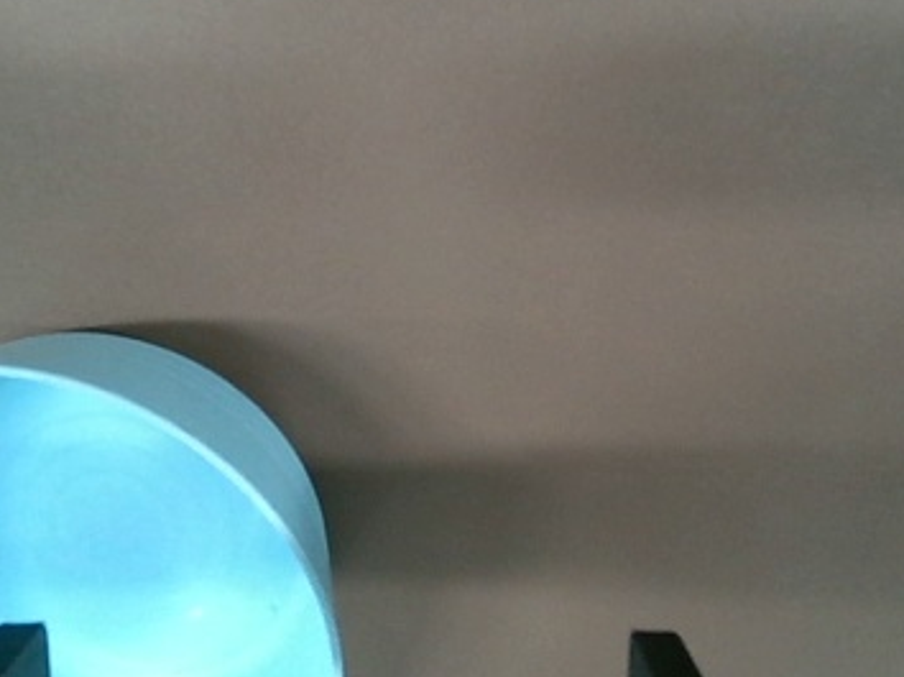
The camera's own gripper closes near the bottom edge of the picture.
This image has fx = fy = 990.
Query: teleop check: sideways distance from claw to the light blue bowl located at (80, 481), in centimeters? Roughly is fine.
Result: left by 6 centimeters
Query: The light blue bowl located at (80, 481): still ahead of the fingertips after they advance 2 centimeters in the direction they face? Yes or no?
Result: yes
